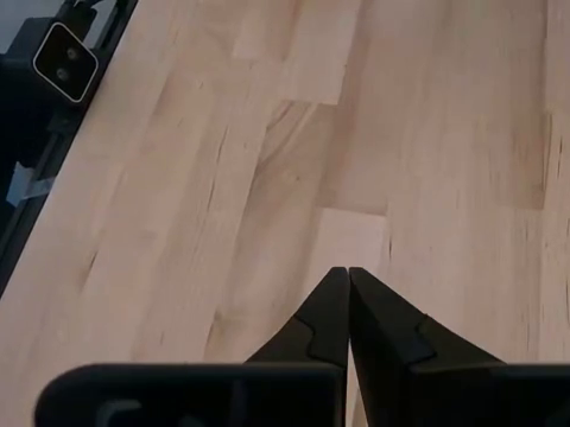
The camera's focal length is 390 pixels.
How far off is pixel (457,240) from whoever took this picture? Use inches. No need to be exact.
Approx. 9 inches.
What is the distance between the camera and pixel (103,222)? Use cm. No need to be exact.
Approx. 28 centimeters.
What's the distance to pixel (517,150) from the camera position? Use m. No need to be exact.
Approx. 0.24 meters.
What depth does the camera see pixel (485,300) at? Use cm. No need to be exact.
Approx. 21 centimeters.
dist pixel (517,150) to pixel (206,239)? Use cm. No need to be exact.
Approx. 21 centimeters.
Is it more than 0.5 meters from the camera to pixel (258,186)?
No.
